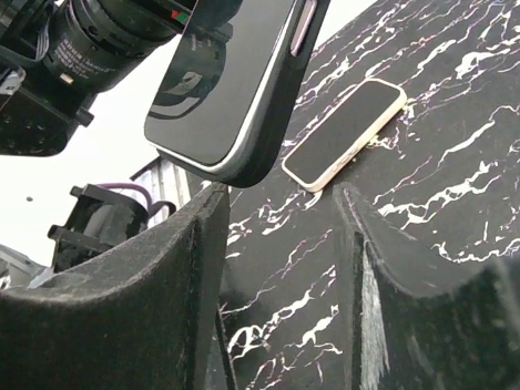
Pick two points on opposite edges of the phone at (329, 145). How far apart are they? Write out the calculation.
Actual span ≈ 15.4 cm
Edges: (296, 180), (391, 84)
Apparent span = sqrt((391 - 296)^2 + (180 - 84)^2) = 135 px
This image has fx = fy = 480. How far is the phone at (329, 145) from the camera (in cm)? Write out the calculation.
Distance = focal length * actual span / apparent span = 480 * 15.4 / 135 = 54.8 cm
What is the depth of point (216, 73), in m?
0.161
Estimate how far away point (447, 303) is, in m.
0.043
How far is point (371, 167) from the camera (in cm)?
48.1
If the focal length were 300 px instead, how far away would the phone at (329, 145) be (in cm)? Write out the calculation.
Distance = focal length * actual span / apparent span = 300 * 15.4 / 135 = 34.2 cm
